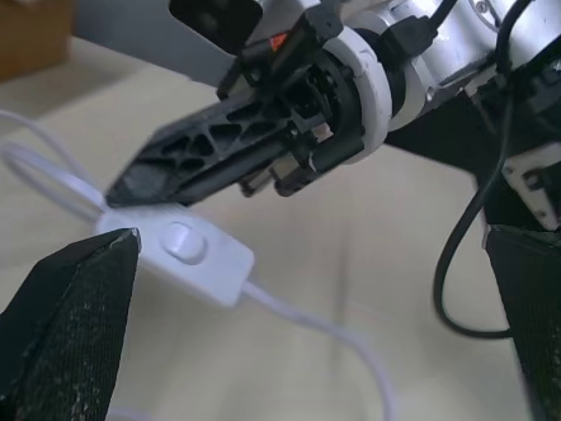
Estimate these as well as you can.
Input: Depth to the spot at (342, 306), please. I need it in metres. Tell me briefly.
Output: Roughly 0.346 meters.
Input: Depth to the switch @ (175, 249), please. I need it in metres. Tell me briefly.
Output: Roughly 0.165 meters.
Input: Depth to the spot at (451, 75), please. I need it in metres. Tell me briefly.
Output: Roughly 0.236 meters.
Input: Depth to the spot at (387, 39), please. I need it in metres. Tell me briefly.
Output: Roughly 0.220 meters.
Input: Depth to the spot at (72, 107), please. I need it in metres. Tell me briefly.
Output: Roughly 0.463 meters.
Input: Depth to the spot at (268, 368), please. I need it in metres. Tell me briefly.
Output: Roughly 0.286 meters.
